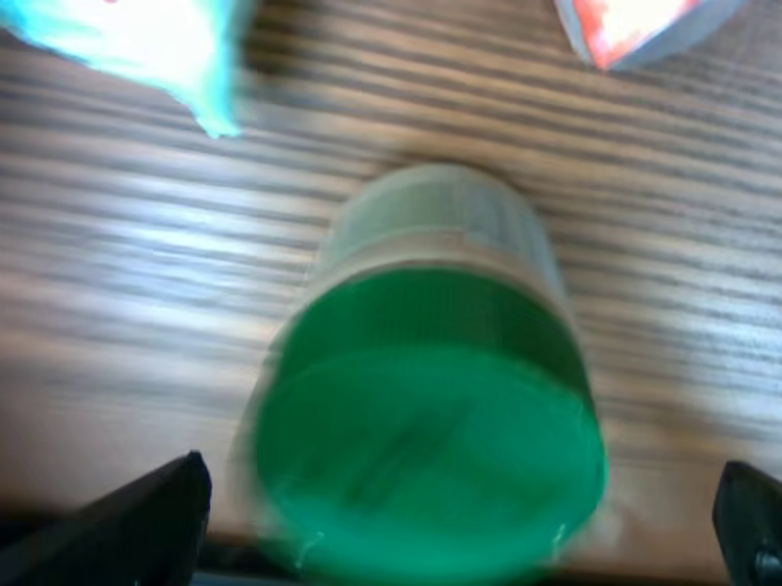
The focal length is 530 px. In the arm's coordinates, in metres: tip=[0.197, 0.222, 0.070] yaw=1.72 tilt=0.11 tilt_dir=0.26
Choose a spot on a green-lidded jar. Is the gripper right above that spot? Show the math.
Green-lidded jar: pixel (430, 461)
Spot straight below the gripper: (460, 484)
Error right in the picture ~ -0.005 m
Error up in the picture ~ 0.013 m
Picture right, in the arm's axes = (cos(yaw), sin(yaw)) = (cos(1.72), sin(1.72)) = (-0.149, 0.989)
Picture up, in the arm's axes = (-sin(yaw), cos(yaw)) = (-0.989, -0.149)
Move = error right * picture right + error up * picture up = -0.005 * (-0.149, 0.989) + 0.013 * (-0.989, -0.149) = (-0.012, -0.007) m
Target = tip + move = (0.197, 0.222) + (-0.012, -0.007) = (0.185, 0.215) m
Distance to move = sqrt((-0.012)**2 + (-0.007)**2) = 0.014 m
Lined up (within 0.02 m)? 0.014 < 0.02, so yes
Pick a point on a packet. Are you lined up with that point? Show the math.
Packet: pixel (163, 43)
Spot straight below the gripper: (460, 484)
Error right in the picture ~ -0.058 m
Error up in the picture ~ 0.067 m
Picture right, in the arm's axes = (cos(yaw), sin(yaw)) = (cos(1.72), sin(1.72)) = (-0.149, 0.989)
Picture up, in the arm's axes = (-sin(yaw), cos(yaw)) = (-0.989, -0.149)
Move = error right * picture right + error up * picture up = -0.058 * (-0.149, 0.989) + 0.067 * (-0.989, -0.149) = (-0.058, -0.067) m
Target = tip + move = (0.197, 0.222) + (-0.058, -0.067) = (0.139, 0.155) m
Distance to move = sqrt((-0.058)**2 + (-0.067)**2) = 0.089 m
Lined up (within 0.02 m)? 0.089 >= 0.02, so no
